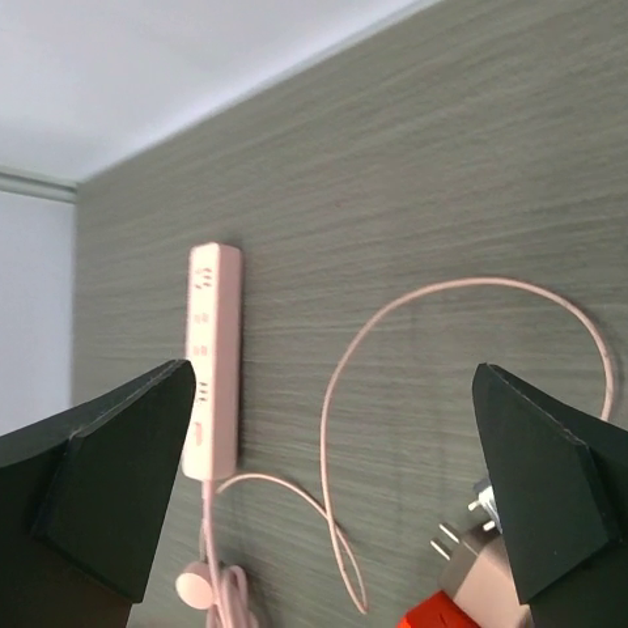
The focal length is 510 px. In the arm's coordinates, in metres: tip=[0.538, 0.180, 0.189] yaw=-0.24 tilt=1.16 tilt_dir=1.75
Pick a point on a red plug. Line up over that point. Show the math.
Red plug: pixel (437, 602)
Going straight down, the gripper lands at: (551, 376)
Error right in the image ≈ -0.056 m
Error up in the image ≈ -0.123 m
Image right, in the arm's axes = (cos(yaw), sin(yaw)) = (cos(-0.24), sin(-0.24)) = (0.971, -0.238)
Image up, in the arm's axes = (-sin(yaw), cos(yaw)) = (0.238, 0.971)
Move = error right × image right + error up × image up = -0.056 × (0.971, -0.238) + (-0.123) × (0.238, 0.971) = (-0.084, -0.106) m
Target = tip + move = (0.538, 0.180) + (-0.084, -0.106) = (0.454, 0.074) m
Length of the move = √((-0.084)² + (-0.106)²) = 0.135 m
Lined up before moving (within 0.02 m)? 0.135 ≥ 0.02, so no
